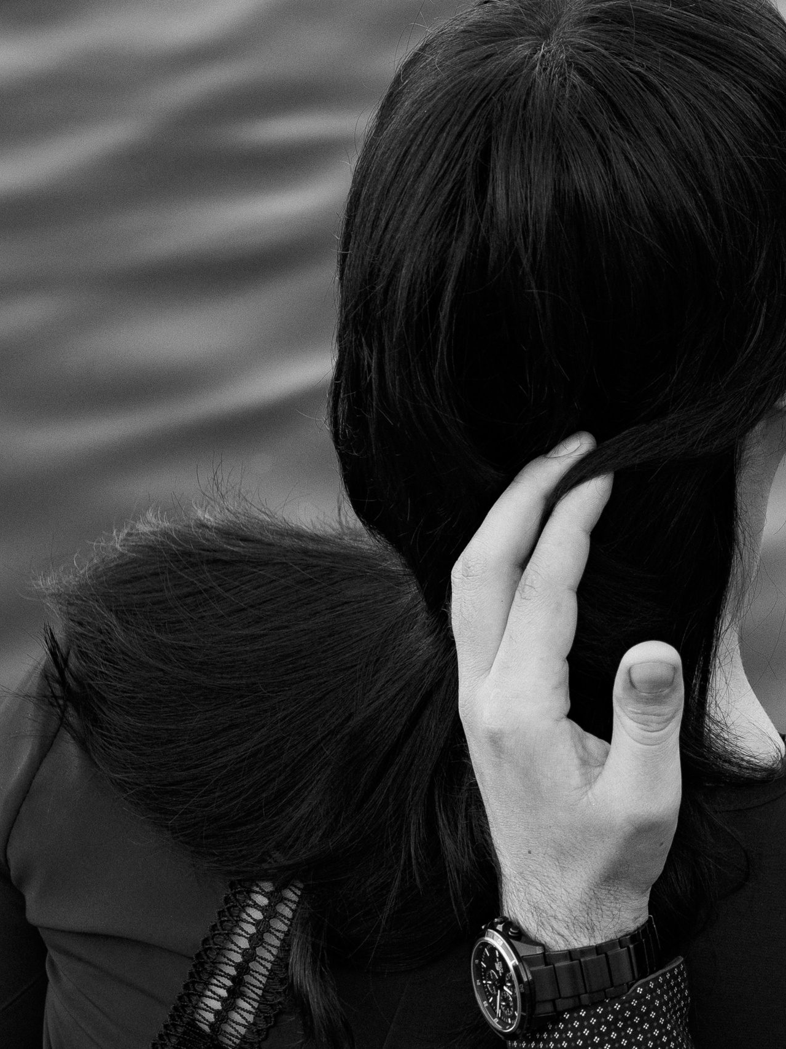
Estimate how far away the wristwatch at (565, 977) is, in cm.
133.0
